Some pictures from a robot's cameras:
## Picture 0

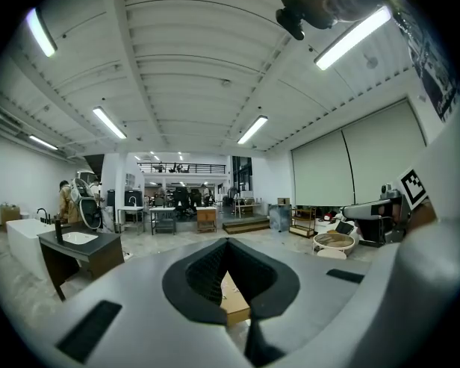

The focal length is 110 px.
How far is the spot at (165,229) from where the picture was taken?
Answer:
3.22 m.
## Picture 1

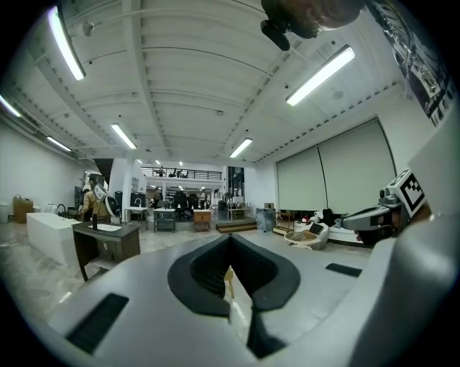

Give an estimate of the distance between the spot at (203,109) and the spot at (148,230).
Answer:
4.26 m.
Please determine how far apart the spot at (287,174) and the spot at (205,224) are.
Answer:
3.58 m.
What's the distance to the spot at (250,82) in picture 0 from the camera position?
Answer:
1.45 m.
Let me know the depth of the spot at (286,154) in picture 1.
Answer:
3.41 m.
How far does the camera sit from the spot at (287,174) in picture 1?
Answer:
3.65 m.
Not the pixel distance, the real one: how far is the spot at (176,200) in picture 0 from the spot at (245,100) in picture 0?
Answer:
3.69 m.
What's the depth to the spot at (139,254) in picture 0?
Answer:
1.63 m.
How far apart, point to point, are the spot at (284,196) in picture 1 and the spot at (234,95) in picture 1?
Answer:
3.57 m.
